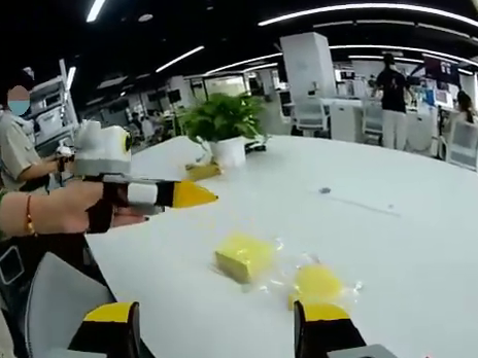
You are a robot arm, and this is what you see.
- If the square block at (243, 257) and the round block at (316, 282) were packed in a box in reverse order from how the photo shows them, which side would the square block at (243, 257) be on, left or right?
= right
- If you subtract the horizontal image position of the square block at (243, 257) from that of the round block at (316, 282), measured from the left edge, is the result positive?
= yes
